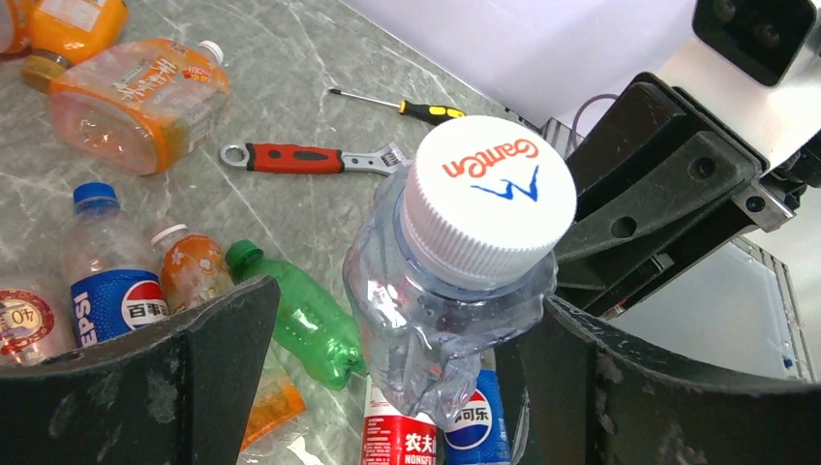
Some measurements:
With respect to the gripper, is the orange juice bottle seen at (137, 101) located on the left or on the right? Left.
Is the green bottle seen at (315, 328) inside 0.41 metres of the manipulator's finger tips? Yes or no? yes
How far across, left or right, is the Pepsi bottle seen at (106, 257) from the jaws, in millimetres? Close to 221 millimetres left.
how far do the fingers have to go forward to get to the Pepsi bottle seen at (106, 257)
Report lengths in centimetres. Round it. 10 centimetres along the approach axis.
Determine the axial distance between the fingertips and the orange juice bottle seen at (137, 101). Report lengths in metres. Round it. Around 0.26 metres to go.
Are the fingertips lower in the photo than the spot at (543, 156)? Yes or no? Yes.
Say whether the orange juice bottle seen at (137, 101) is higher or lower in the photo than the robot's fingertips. In the photo, the orange juice bottle seen at (137, 101) appears higher than the robot's fingertips.
